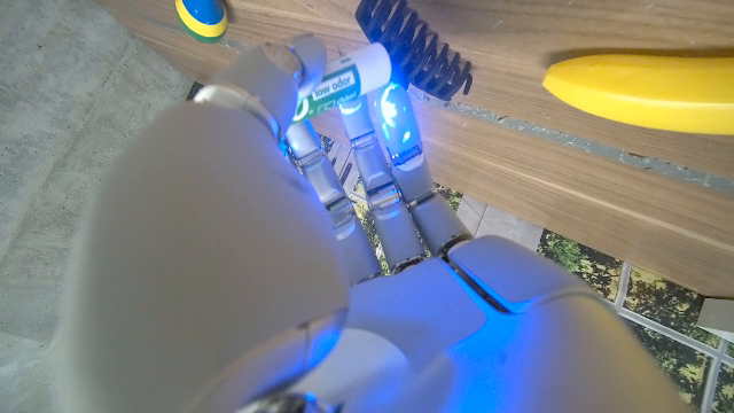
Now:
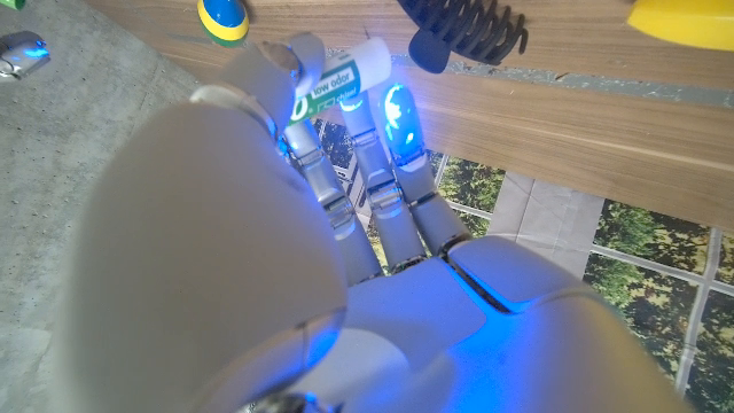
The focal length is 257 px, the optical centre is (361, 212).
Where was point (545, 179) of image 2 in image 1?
[495, 206]
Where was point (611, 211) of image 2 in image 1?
[548, 240]
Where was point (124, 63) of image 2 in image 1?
[90, 37]
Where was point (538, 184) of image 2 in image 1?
[489, 209]
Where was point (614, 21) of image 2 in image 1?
[537, 80]
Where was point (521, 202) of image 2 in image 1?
[474, 224]
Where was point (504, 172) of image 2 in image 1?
[461, 195]
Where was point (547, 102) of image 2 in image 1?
[493, 138]
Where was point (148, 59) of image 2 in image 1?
[118, 36]
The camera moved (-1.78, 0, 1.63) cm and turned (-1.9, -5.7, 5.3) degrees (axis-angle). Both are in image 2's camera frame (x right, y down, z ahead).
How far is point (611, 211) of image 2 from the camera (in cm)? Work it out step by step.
In image 1: (548, 240)
Lens distortion: small
Without the rotation = (548, 240) rotated by (1.9, 5.7, -5.3) degrees = (591, 213)
Disparity in x = 591 - 611 = -20 px
Pixels from centre = 591 - 361 = 230 px
Depth = (focal length * move right - pixels from centre * move ahead) / disparity = (257 * (-1.78) - 230 * 1.63) / (-20) = (-457.46 - 374.9) / (-20) = -832.36 / (-20) = 41.6 cm
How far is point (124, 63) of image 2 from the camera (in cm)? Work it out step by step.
In image 1: (90, 37)
Lens distortion: small, but non-square pixels can throw off triangulation
Estimated depth: about 69.9 cm
